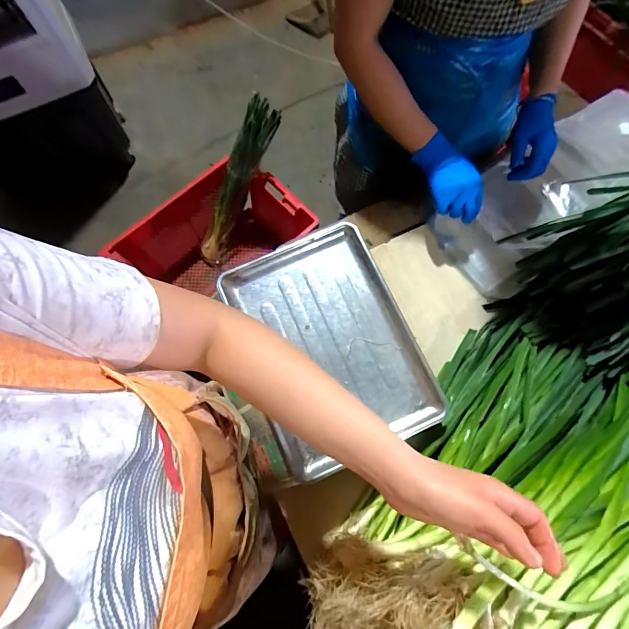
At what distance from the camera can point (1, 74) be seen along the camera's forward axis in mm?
1185

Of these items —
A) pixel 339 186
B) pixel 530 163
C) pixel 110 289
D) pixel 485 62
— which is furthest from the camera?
pixel 339 186

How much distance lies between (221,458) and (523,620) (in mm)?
365

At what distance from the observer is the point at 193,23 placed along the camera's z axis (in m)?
1.755

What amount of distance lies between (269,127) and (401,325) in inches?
38.83

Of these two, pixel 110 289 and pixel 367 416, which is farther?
pixel 367 416

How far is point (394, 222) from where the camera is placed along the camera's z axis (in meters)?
0.796

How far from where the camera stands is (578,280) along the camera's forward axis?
62.9 cm

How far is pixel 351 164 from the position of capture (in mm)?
901

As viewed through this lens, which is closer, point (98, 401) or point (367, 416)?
point (98, 401)

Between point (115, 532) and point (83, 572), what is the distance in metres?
0.023

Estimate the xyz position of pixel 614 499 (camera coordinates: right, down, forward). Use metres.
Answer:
(0.349, 0.215, 0.441)

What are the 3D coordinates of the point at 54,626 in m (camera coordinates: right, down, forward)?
(-0.129, 0.155, 0.188)

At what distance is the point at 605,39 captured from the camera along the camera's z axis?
1.612 m

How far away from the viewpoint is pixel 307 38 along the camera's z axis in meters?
2.087

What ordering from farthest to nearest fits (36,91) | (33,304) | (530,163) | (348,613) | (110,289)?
(36,91), (530,163), (348,613), (110,289), (33,304)

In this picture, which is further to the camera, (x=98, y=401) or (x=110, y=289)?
(x=110, y=289)

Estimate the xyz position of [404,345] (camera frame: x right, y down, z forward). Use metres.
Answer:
(0.138, 0.047, 0.580)

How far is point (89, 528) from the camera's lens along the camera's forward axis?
21.6cm

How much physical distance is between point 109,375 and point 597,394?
2.180 ft

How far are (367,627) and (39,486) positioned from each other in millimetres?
471

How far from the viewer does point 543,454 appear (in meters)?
0.518

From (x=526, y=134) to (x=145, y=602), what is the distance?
2.722 feet
